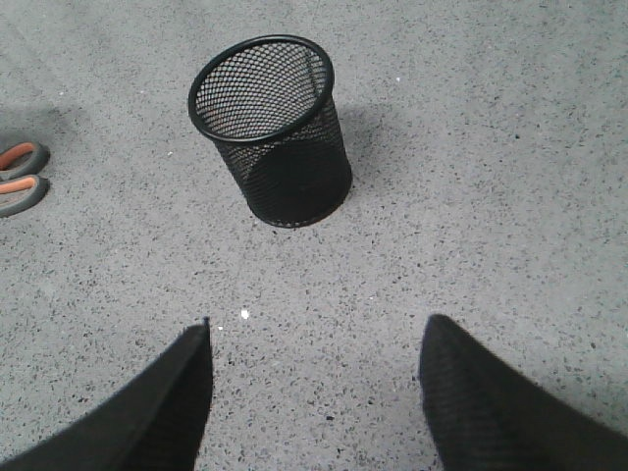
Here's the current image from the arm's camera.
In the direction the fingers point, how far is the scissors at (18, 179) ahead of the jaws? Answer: 0.312 m
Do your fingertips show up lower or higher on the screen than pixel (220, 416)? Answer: higher
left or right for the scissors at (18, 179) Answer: left
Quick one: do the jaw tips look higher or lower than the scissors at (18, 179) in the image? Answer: lower
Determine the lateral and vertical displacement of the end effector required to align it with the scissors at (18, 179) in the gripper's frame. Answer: left: 0.256 m, down: 0.039 m
